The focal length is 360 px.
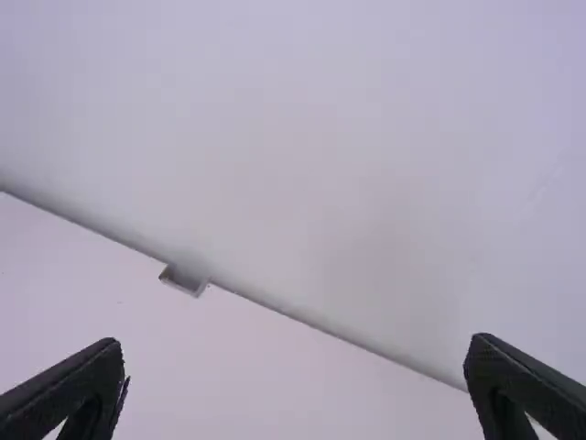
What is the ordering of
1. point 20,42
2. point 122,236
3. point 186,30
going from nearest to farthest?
point 186,30 < point 20,42 < point 122,236

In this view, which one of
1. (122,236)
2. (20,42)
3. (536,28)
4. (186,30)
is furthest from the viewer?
(122,236)

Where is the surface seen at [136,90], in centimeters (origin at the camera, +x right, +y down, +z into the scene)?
(-17.9, -15.3, 40.6)

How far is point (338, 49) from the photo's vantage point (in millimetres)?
324

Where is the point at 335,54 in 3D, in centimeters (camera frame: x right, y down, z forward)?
(3.8, -15.5, 32.7)

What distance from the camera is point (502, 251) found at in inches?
15.31

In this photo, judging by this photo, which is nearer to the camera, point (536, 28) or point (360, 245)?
point (536, 28)

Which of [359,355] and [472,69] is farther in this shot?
[359,355]

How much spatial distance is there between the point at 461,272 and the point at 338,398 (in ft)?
0.721

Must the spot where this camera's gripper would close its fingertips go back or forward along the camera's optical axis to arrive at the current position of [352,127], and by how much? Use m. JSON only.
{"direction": "forward", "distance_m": 0.265}

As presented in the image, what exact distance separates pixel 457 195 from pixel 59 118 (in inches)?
19.49

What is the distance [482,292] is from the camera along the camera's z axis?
42.6 centimetres

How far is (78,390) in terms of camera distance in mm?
76

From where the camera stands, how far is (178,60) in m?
0.373

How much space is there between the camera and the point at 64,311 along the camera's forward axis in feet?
1.436

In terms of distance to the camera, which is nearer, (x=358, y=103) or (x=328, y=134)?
(x=358, y=103)

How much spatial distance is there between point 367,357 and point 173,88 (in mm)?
430

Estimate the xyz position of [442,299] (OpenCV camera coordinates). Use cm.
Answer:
(18.6, 9.4, 44.8)

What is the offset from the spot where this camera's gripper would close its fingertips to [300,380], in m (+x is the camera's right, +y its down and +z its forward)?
(0.008, 0.166, 0.364)

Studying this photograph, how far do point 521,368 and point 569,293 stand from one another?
415mm

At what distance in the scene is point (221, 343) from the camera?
1.527 feet

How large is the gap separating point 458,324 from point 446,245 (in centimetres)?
12.8

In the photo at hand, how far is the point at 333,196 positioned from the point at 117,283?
31.5 cm

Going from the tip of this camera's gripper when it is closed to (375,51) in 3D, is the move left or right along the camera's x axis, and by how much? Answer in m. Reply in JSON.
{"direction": "right", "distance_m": 0.072}

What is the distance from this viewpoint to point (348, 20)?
310 mm

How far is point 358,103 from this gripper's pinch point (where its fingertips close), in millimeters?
299

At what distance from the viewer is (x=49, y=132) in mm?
480
